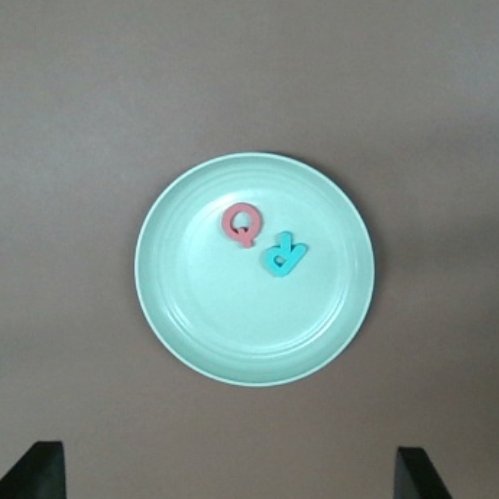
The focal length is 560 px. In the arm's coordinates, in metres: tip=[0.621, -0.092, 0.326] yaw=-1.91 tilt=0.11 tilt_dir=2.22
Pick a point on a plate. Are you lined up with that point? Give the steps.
Plate: pixel (253, 266)
Spot straight below the gripper: (276, 269)
Error right in the image ≈ -0.020 m
Error up in the image ≈ 0.000 m
Image right, in the arm's axes = (cos(yaw), sin(yaw)) = (cos(-1.91), sin(-1.91)) = (-0.333, -0.943)
Image up, in the arm's axes = (-sin(yaw), cos(yaw)) = (0.943, -0.333)
Move = error right × image right + error up × image up = -0.020 × (-0.333, -0.943) + 0.000 × (0.943, -0.333) = (0.007, 0.019) m
Goal = tip + move = (0.621, -0.092) + (0.007, 0.019) = (0.628, -0.073) m
Distance to move = √(0.007² + 0.019²) = 0.02025 m
Lined up (within 0.02 m)? 0.02025 ≥ 0.02, so no
